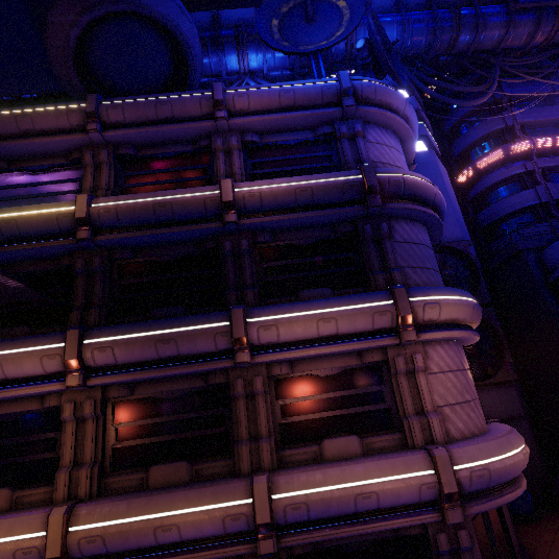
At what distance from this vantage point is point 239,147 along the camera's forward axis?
1348cm

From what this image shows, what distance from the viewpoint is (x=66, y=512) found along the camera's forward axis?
8.31 meters

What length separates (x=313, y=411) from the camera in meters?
10.2

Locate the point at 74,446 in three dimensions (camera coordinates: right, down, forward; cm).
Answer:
(-590, 485, 968)

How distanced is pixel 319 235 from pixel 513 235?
71.2 ft

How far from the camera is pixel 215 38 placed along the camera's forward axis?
2453cm

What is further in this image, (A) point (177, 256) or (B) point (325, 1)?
(B) point (325, 1)

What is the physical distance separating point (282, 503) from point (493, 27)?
33.9 metres

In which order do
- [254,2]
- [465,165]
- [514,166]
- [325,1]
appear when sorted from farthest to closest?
[465,165], [514,166], [254,2], [325,1]

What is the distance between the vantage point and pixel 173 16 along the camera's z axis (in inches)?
515

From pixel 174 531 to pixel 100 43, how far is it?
16.8 m

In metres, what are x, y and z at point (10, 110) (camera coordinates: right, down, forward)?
(-10.16, -6.40, 13.28)

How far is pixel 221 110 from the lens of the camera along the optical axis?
43.2 ft

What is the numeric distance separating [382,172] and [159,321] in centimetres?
909

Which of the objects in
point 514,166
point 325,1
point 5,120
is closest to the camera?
point 5,120

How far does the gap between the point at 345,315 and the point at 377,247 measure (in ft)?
10.7

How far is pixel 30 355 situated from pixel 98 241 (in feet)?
13.2

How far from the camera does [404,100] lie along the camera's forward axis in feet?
47.0

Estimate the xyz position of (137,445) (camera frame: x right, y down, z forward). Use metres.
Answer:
(-4.26, 5.02, 10.02)

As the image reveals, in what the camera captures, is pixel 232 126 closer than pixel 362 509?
No

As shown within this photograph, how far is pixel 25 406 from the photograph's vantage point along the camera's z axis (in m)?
10.4

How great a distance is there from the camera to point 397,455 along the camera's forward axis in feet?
28.9

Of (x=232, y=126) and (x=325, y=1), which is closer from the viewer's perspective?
(x=232, y=126)
